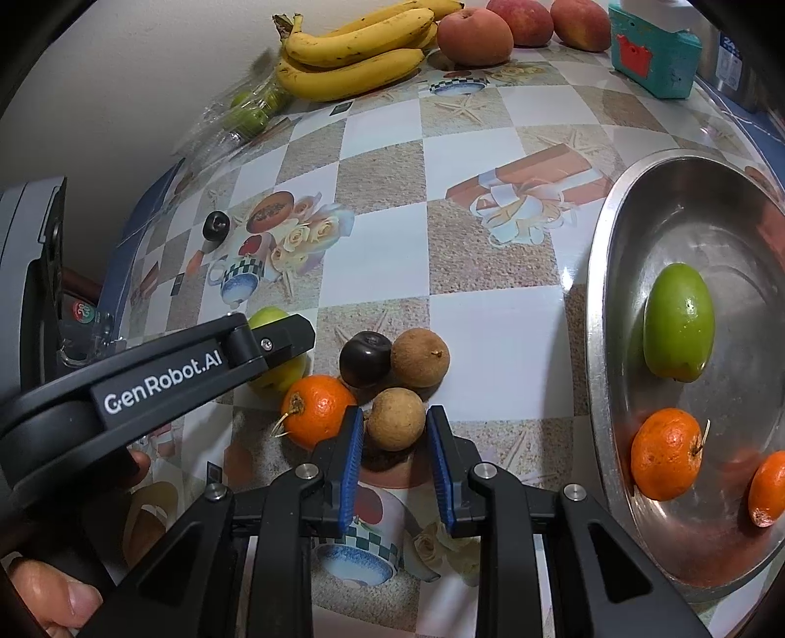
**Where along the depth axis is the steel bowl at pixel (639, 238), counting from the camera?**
10.4 cm

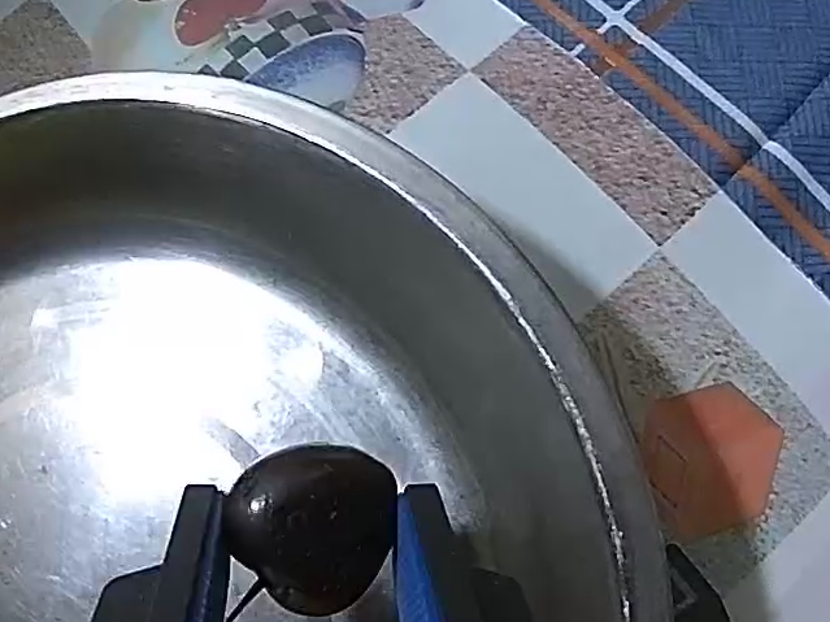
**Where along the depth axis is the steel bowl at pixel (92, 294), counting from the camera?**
18.7 cm

